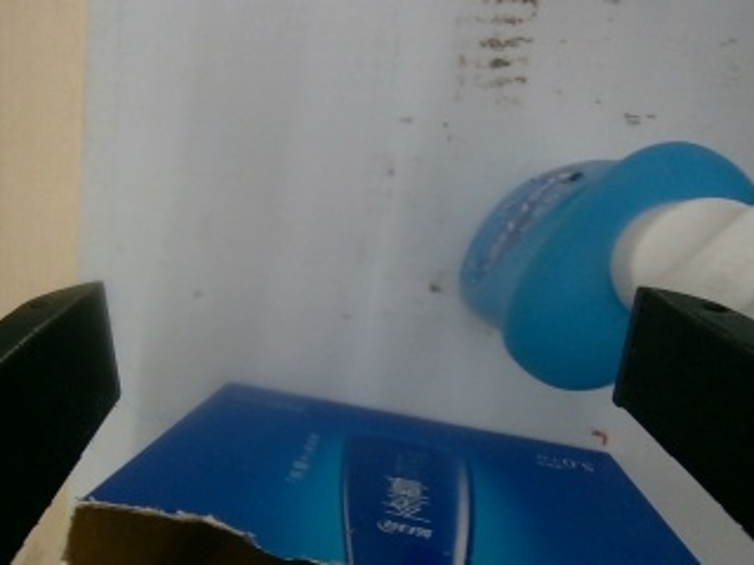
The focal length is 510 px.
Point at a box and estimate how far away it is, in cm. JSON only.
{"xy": [307, 479], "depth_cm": 23.3}
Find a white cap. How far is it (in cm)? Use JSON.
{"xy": [708, 248], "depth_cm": 11.4}
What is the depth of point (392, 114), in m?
0.308
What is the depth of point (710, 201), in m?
0.118
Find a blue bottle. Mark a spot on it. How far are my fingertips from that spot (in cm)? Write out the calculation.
Where the fingertips would meet: pixel (357, 316), depth ≈ 11.4 cm
Blue bottle: pixel (536, 288), depth ≈ 16.1 cm
Ahead = object depth - fingertip depth = 16.1 - 11.4 = 4.7 cm
Right of the fingertips ≈ 6.1 cm
Down from the fingertips ≈ -0.6 cm
Straight-line distance = sqrt(ahead^2 + right^2 + down^2) = sqrt(4.7^2 + 6.1^2 + (-0.6)^2) = 7.7 cm
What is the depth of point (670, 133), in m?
0.283
